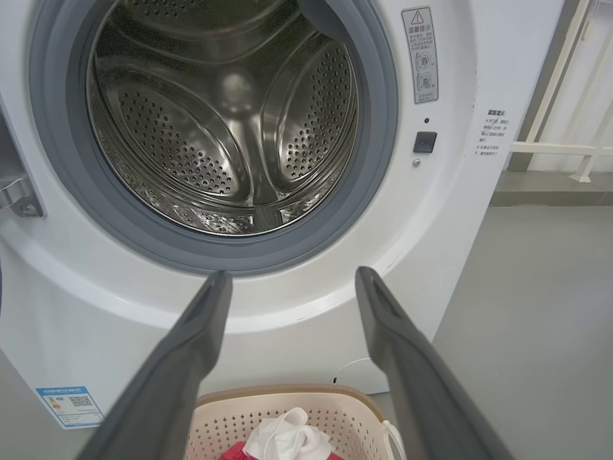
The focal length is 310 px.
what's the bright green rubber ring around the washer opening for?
the ring around the opening is actually grey, not green, and it looks like the door seal.
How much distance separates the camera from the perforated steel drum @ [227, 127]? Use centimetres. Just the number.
64.6
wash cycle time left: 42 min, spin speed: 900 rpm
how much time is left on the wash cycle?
there are 42 minutes left on the wash cycle.
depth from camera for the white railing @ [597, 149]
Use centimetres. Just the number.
145.9
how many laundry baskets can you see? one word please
one
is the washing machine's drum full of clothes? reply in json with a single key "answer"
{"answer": "no"}
